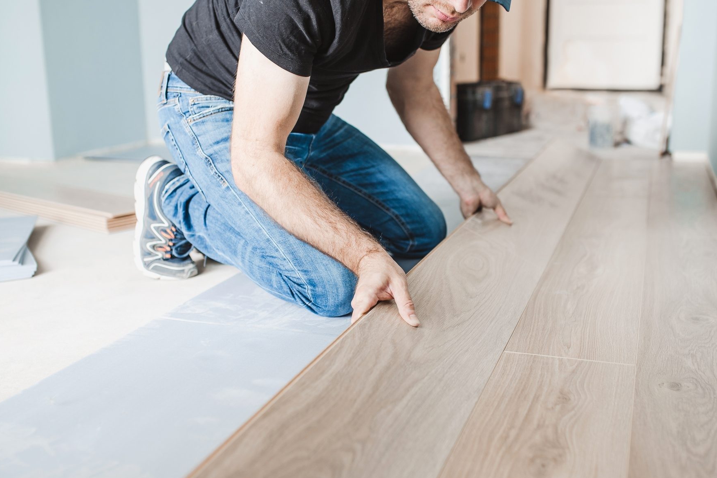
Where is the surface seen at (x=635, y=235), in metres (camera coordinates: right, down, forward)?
(0.91, -0.01, 2.24)

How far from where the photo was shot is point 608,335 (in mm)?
1429

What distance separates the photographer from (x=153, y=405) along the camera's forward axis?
4.45 ft

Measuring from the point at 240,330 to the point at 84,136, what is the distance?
3.54m

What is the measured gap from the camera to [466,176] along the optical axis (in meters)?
2.23

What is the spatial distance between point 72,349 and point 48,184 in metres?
1.96

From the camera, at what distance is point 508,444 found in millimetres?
1014

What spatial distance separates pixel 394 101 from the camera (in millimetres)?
2285

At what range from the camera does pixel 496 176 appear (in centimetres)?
372

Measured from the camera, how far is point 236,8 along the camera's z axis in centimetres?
176

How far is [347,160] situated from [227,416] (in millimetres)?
1160

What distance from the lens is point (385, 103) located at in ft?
15.6

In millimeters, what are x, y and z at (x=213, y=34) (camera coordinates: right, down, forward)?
(-394, -554, 1855)

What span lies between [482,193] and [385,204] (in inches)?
12.7

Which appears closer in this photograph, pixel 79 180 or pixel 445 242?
pixel 445 242

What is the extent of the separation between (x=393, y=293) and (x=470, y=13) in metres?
0.67

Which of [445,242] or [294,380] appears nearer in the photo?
[294,380]

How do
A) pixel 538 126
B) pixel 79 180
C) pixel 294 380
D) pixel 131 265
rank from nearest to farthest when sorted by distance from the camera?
pixel 294 380 < pixel 131 265 < pixel 79 180 < pixel 538 126

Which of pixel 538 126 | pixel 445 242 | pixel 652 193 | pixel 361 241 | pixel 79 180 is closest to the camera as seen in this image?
pixel 361 241

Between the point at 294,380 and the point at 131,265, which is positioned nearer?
the point at 294,380

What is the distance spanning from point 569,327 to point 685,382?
0.27m

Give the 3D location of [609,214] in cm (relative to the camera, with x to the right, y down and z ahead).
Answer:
(94, -9, 254)

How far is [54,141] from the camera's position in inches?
177
